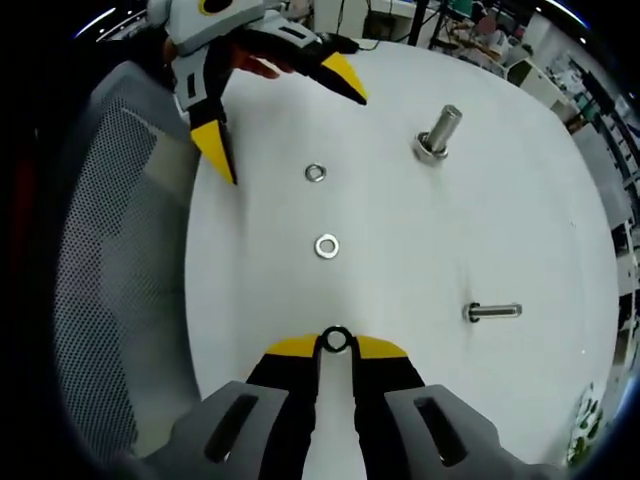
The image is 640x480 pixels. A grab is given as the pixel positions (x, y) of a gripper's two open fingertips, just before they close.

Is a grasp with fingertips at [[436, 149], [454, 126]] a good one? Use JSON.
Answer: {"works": true}

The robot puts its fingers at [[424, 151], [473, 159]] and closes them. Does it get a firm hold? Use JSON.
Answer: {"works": false, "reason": "misses"}

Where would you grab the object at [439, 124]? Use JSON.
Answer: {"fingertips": [[420, 130], [458, 133]]}

